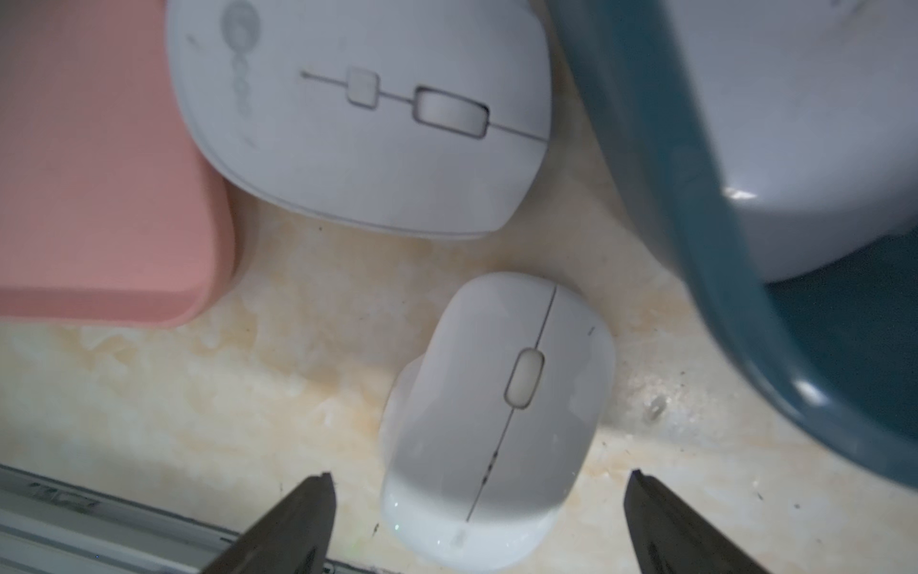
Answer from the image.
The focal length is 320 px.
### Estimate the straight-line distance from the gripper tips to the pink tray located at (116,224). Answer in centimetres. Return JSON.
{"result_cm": 14.6}

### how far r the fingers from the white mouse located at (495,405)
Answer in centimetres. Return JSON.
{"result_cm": 2.5}

